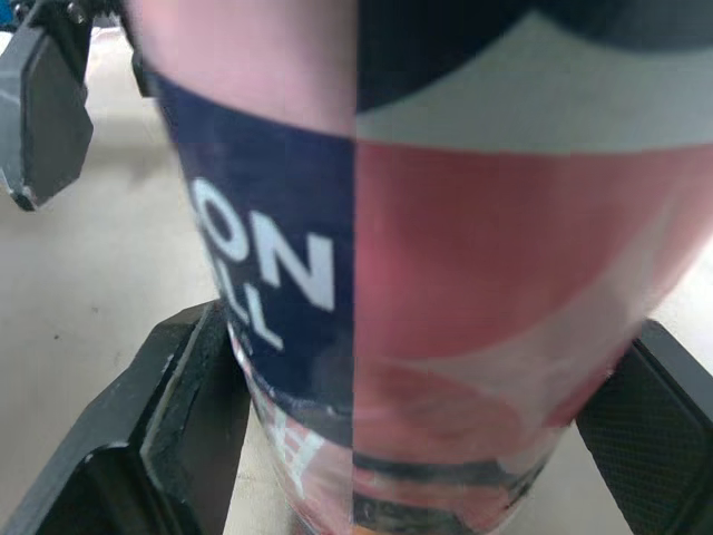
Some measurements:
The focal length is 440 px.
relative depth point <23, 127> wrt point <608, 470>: 27 mm
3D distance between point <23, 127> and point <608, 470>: 139 mm
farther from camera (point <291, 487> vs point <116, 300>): point <116, 300>
